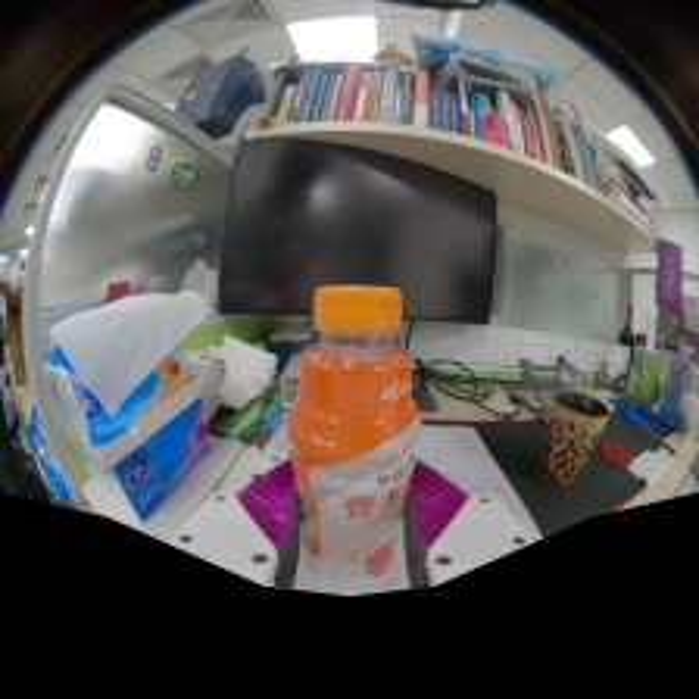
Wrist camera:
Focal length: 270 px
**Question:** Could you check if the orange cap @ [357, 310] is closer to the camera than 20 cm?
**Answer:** Yes

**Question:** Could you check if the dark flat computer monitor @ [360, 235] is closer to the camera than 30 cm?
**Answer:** No

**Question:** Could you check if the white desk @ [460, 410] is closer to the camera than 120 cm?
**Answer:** Yes

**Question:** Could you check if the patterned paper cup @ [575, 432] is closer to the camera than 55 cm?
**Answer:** Yes

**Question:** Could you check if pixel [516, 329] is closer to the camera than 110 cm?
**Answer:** Yes

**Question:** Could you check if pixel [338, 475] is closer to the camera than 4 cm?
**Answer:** No

